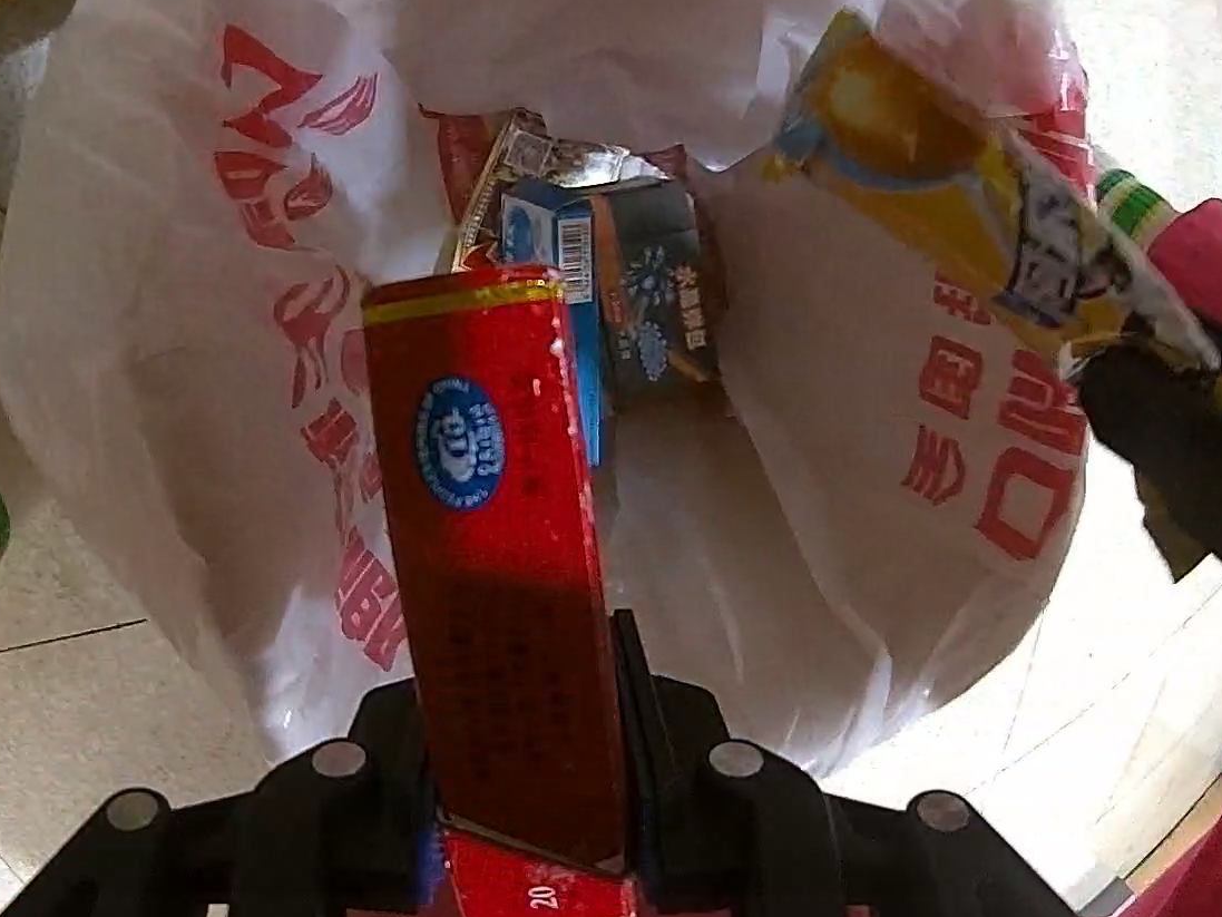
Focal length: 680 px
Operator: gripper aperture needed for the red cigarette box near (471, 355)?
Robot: 0.8 inches
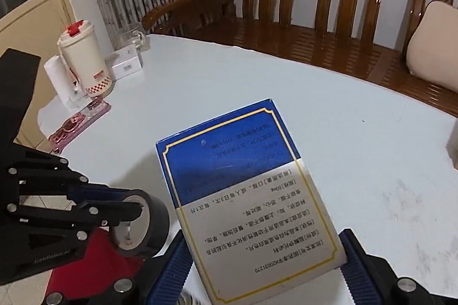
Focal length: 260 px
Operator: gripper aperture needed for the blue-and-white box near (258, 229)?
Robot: 2.3 inches
